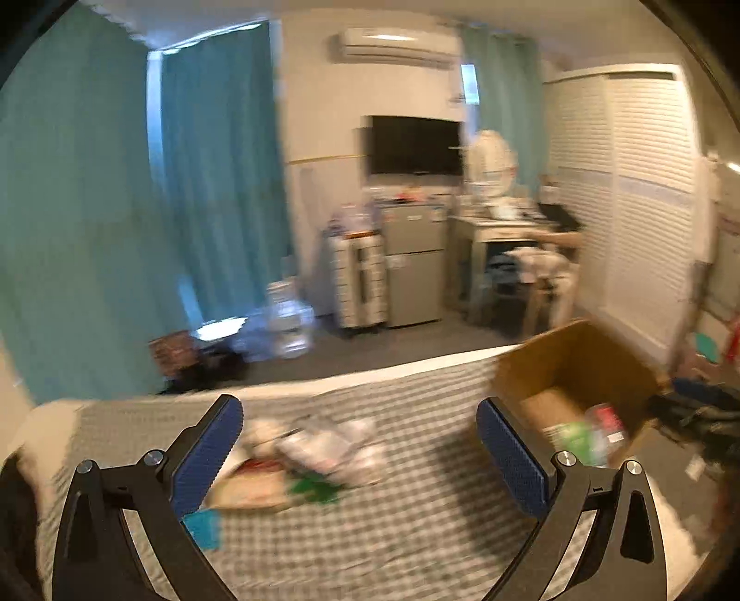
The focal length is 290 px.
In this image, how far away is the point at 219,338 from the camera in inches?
75.82

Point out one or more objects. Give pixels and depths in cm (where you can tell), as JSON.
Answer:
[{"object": "checked cloth", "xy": [370, 532], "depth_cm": 29.6}, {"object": "green pack", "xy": [574, 437], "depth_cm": 28.2}, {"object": "red-labelled jar", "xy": [608, 423]}]

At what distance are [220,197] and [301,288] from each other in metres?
0.926

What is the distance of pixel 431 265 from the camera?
5.805ft

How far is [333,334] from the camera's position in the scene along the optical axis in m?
1.911

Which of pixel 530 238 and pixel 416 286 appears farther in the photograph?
pixel 416 286

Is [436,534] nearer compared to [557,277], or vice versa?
[436,534]

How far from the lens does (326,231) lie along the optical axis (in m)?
1.933

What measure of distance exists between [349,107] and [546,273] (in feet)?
5.406

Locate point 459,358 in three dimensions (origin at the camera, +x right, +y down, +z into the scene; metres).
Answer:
(0.221, 0.093, 0.593)

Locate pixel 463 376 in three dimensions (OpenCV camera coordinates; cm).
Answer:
(20.4, 11.8, 52.3)

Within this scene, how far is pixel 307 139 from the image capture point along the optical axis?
1.643 m

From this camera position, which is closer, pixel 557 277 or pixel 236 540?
pixel 236 540

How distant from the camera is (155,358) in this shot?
4.471ft

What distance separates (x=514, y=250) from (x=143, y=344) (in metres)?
2.339

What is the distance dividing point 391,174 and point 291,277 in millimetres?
1045

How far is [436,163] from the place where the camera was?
177.1 centimetres

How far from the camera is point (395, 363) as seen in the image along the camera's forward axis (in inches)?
62.42
